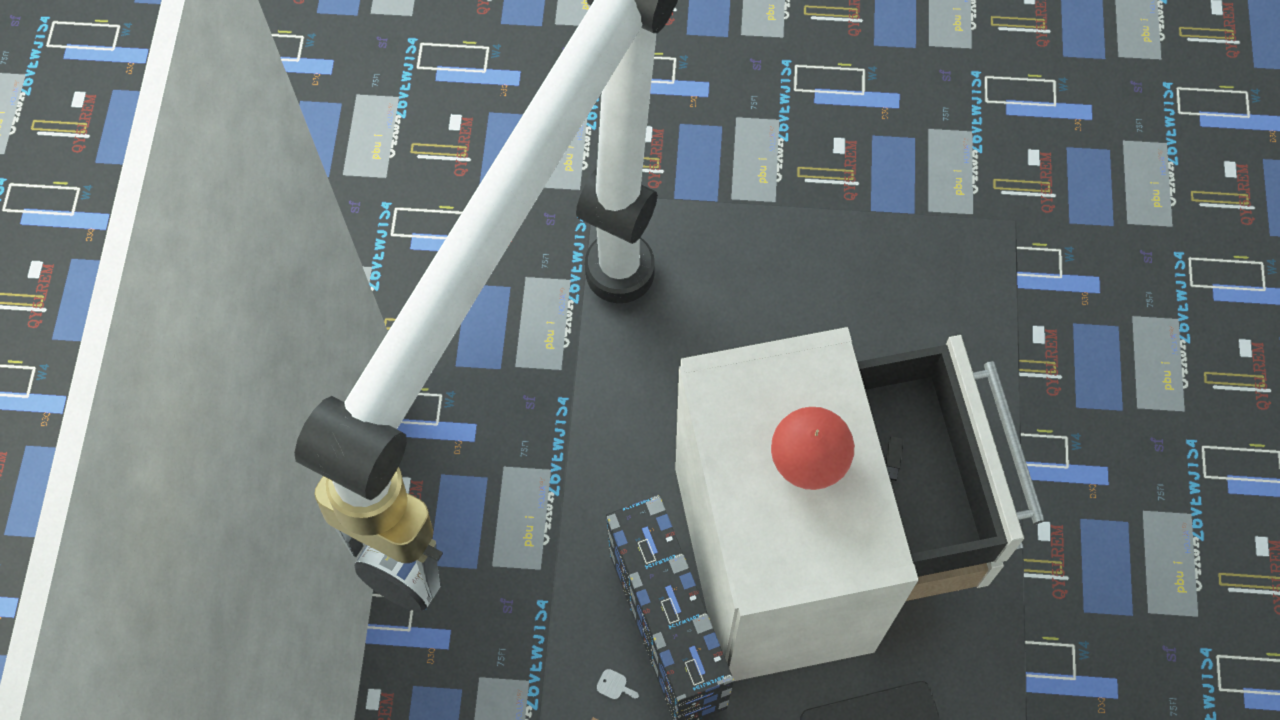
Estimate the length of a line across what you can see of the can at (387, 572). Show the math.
Real size ≈ 7.5 cm
Opposite edges: (358, 558), (426, 592)
Apparent size = sqrt((426 - 358)^2 + (592 - 558)^2) = 76 px
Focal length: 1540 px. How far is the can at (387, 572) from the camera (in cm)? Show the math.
Depth = focal length * real size / apparent size = 1540 * 7.5 / 76 = 152.0 cm
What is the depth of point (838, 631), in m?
1.538
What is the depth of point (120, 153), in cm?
270.4
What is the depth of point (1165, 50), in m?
2.768
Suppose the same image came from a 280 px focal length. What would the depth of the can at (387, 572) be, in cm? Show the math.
Depth = focal length * real size / apparent size = 280 * 7.5 / 76 = 27.6 cm
